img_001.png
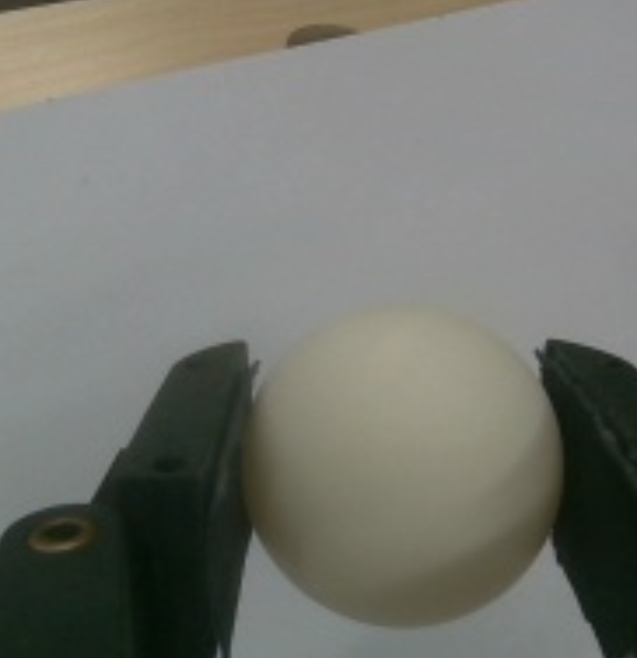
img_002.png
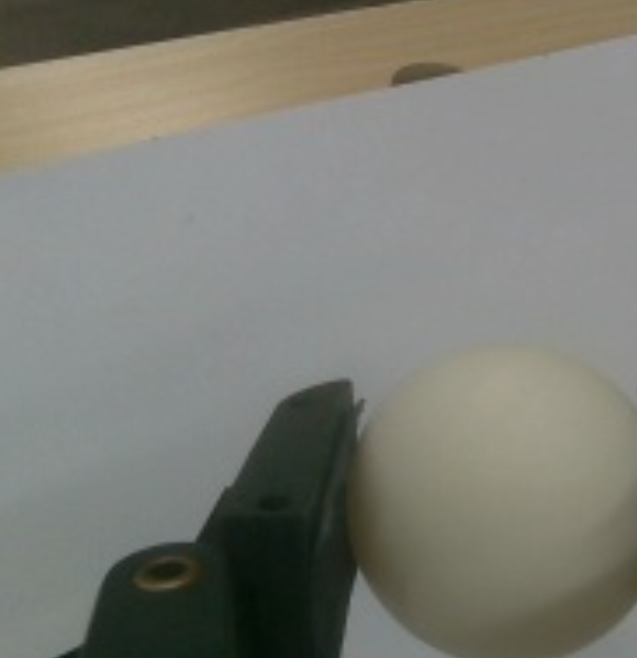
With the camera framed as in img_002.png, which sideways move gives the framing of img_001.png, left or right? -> right
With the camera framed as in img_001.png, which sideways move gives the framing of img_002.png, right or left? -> left
